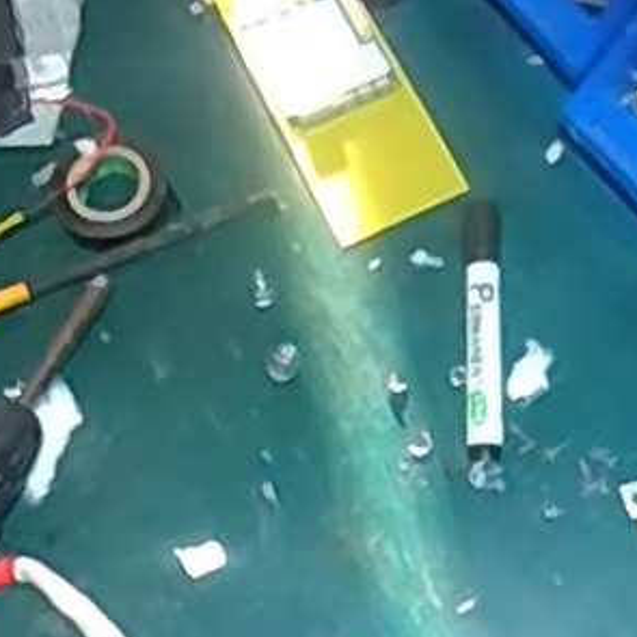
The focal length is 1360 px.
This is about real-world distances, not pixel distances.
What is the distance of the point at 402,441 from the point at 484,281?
85 mm

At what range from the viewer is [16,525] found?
0.626 m

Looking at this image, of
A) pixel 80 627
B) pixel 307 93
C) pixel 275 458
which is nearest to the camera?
pixel 80 627

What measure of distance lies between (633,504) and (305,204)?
0.216m

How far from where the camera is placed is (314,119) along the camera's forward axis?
2.302ft

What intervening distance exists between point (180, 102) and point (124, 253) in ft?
0.315

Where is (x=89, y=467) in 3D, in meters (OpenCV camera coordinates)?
(-0.107, 0.069, 0.638)

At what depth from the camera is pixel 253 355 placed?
2.144ft

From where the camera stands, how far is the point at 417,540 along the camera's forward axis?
0.616m

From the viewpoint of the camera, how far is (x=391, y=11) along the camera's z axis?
2.405 feet

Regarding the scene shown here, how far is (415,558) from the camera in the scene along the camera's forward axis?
0.612 m

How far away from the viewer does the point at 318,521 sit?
0.622 meters

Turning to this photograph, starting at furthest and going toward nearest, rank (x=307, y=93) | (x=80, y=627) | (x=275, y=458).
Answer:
(x=307, y=93)
(x=275, y=458)
(x=80, y=627)

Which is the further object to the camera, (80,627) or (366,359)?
(366,359)

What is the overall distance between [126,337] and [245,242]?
75 mm

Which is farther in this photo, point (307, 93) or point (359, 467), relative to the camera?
point (307, 93)

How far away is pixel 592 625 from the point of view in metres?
0.595

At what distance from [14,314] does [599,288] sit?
0.284m

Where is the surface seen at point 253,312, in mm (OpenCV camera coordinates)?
(-32, -3, 663)

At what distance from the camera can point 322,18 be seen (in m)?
0.717

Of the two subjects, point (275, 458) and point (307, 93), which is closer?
point (275, 458)

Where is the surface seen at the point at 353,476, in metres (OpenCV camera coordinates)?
(0.016, 0.072, 0.631)

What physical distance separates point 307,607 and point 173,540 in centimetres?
6.9
